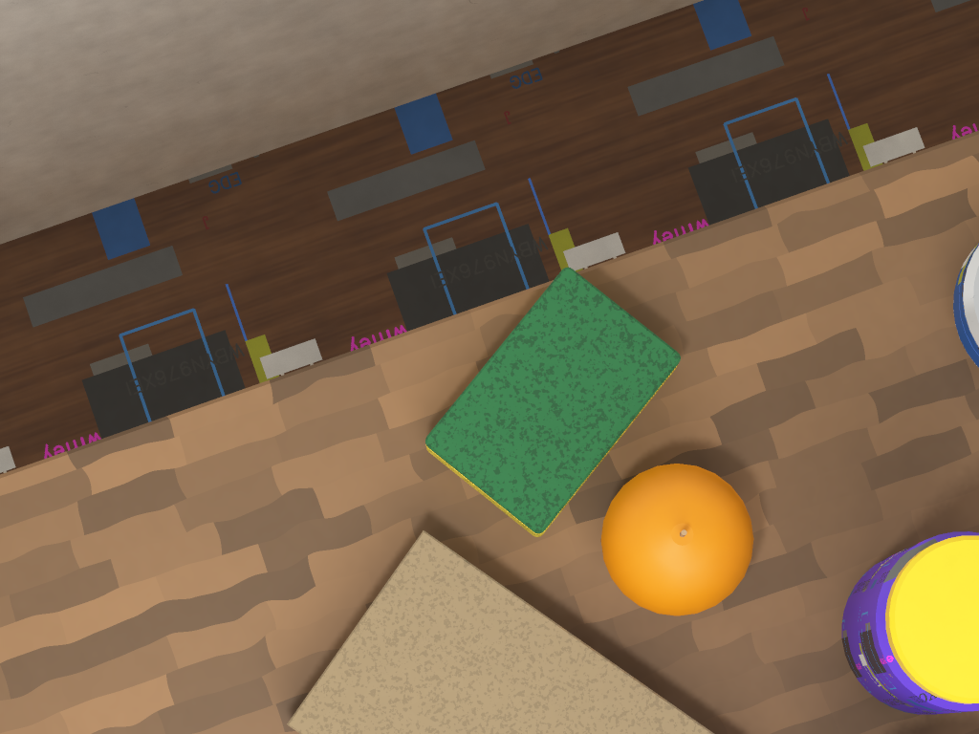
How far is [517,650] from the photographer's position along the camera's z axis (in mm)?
1250

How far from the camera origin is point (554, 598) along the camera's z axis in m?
1.289

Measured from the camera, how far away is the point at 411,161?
226.4cm

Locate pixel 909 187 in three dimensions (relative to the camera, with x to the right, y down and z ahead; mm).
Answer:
(199, -85, 1316)

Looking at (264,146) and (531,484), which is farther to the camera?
(264,146)

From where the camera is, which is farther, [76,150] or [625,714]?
[76,150]

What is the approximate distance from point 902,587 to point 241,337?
115.5 cm

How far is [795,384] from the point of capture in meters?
1.303

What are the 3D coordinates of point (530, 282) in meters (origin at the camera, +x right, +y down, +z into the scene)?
(0.033, -0.068, 2.251)

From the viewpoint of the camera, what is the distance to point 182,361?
2.240 m

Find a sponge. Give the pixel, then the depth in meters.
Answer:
(552, 401), 1.274 meters

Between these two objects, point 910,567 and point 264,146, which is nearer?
point 910,567

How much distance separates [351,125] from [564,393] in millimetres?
1025

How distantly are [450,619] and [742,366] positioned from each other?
18.5 cm

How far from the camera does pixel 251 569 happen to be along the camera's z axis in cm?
129.0

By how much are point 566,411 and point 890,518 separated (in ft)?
0.528

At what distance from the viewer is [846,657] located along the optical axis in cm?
127.8

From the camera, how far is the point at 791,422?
1.301m
